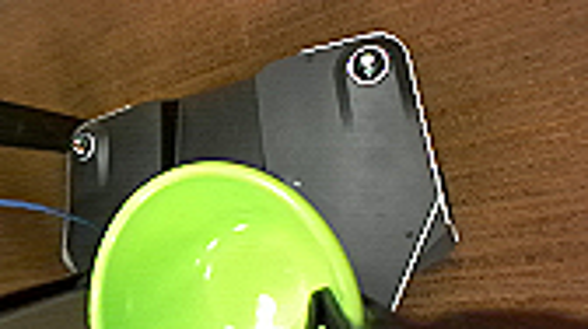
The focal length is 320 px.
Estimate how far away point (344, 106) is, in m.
0.444
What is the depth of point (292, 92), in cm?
47.7
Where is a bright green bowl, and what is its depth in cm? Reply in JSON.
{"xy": [211, 253], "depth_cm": 17.0}
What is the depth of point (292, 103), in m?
0.474
